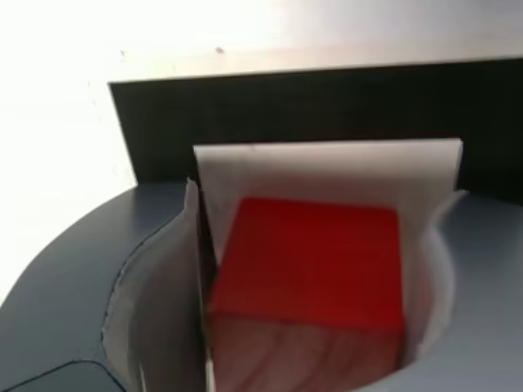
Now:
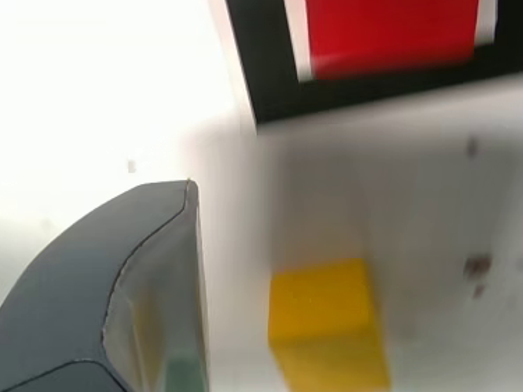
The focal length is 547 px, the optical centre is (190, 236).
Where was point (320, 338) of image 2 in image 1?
out of view
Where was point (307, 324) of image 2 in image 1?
out of view
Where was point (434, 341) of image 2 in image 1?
out of view
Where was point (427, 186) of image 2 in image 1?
out of view
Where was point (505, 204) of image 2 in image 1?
out of view
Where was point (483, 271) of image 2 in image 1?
out of view
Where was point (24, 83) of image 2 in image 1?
out of view
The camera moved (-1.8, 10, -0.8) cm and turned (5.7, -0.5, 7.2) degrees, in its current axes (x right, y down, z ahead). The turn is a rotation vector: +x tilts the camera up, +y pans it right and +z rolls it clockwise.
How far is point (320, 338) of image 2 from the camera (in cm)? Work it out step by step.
In image 1: out of view, so can't triangulate
Estimated depth ≈ 20.5 cm
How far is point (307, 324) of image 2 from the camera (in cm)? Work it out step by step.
In image 1: out of view, so can't triangulate
Estimated depth ≈ 20.9 cm
